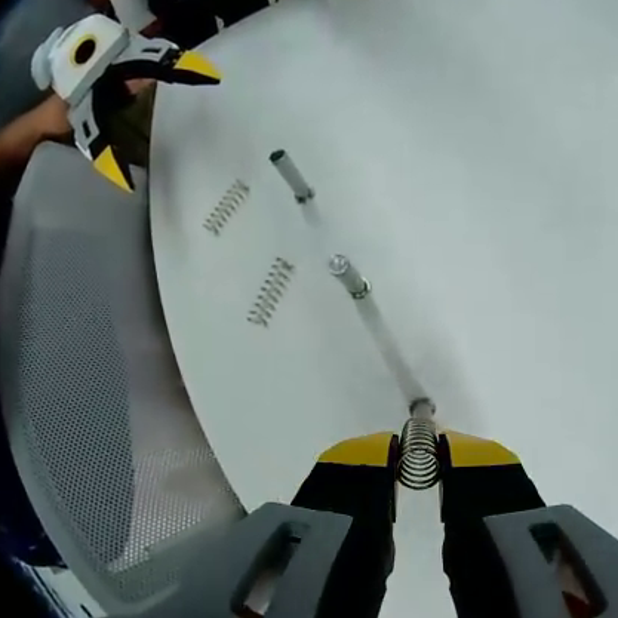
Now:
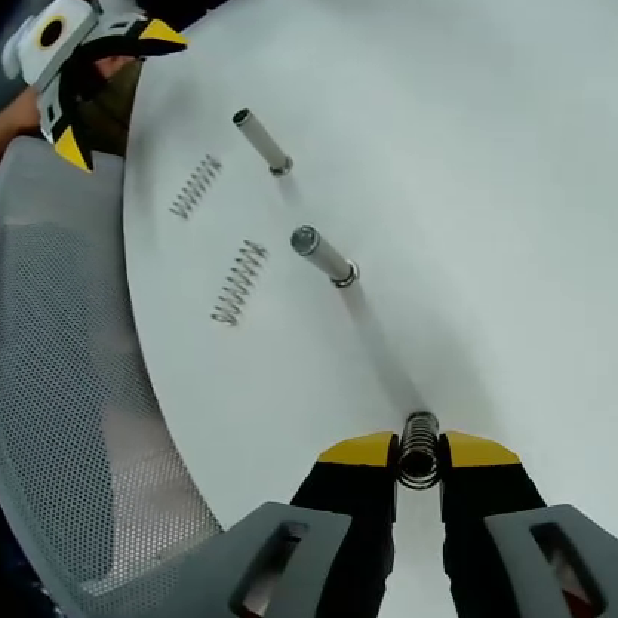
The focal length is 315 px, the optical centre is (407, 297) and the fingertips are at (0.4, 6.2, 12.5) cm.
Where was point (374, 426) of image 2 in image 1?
[377, 426]
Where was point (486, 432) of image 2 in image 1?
[485, 432]
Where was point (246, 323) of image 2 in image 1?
[276, 327]
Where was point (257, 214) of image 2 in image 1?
[284, 234]
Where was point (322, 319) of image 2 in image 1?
[340, 328]
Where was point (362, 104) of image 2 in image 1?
[373, 141]
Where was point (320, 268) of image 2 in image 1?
[343, 284]
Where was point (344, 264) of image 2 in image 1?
[360, 279]
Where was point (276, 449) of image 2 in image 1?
[298, 436]
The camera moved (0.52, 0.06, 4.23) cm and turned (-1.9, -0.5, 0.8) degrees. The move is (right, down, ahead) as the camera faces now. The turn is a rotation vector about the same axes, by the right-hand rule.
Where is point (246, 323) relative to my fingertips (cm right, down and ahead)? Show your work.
Match in image 1: (276, 327)
Lens distortion: too large to triangulate
Depth: about 17.2 cm
Right of the camera: about -9.7 cm
Down from the camera: about 1.5 cm
From the fingertips = (right, down, depth) - fingertips = (-9.7, 1.5, 17.2) - (0.4, 6.2, 12.5) = (-10.1, -4.7, 4.7) cm
Between the fingers? no
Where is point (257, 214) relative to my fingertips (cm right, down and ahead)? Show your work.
Match in image 1: (284, 234)
Lens distortion: too large to triangulate
Depth: about 18.4 cm
Right of the camera: about -9.8 cm
Down from the camera: about -5.5 cm
From the fingertips = (right, down, depth) - fingertips = (-9.8, -5.5, 18.4) - (0.4, 6.2, 12.5) = (-10.2, -11.7, 5.9) cm
Between the fingers? no
